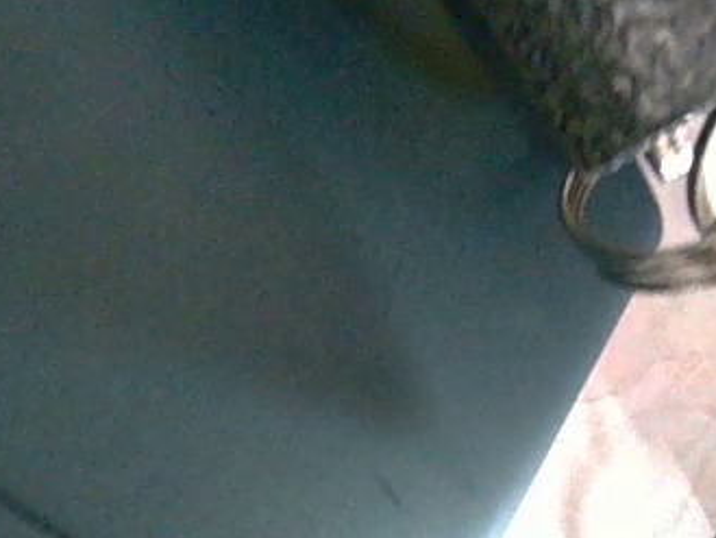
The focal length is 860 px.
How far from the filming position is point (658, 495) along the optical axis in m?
0.345

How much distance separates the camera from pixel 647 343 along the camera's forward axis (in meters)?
0.325

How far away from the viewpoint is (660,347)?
33.3cm

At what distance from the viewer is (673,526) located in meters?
0.357

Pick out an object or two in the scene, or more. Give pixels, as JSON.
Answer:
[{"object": "key ring", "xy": [710, 236]}]

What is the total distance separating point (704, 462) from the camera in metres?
0.368
